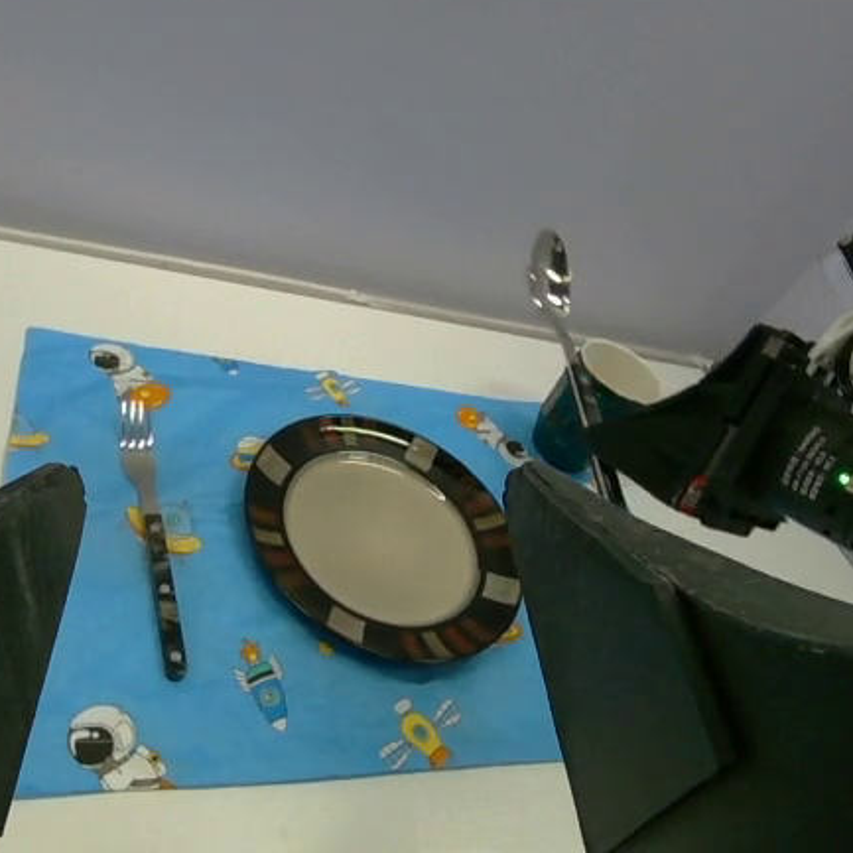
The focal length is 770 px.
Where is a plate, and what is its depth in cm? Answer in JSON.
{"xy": [379, 532], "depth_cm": 58.7}
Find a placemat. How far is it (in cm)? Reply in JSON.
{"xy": [276, 704], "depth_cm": 46.4}
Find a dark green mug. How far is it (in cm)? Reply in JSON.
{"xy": [623, 381], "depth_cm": 69.4}
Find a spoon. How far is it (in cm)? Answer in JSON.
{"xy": [548, 272], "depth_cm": 50.6}
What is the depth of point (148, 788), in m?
0.41
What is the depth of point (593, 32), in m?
0.69
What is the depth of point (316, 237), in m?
0.79
